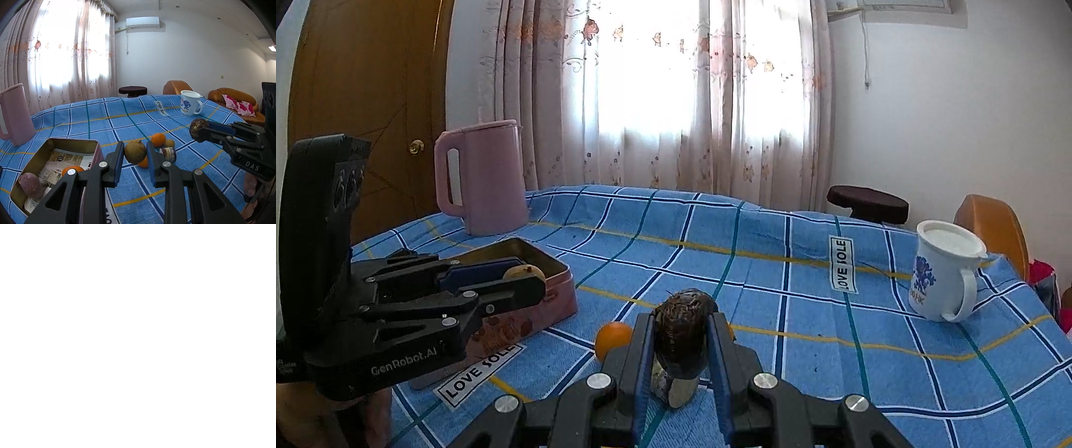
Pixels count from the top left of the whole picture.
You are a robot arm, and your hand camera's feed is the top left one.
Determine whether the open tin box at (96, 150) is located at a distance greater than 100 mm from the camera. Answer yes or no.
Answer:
yes
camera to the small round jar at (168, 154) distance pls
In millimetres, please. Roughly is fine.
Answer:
192
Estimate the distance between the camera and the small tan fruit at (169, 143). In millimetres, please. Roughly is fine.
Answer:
239
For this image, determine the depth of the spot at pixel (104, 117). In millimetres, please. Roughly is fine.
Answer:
394
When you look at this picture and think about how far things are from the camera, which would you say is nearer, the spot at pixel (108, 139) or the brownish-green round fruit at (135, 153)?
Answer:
brownish-green round fruit at (135, 153)
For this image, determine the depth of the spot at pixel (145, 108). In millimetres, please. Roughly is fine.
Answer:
446
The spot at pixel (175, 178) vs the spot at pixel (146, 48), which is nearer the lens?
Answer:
spot at pixel (175, 178)
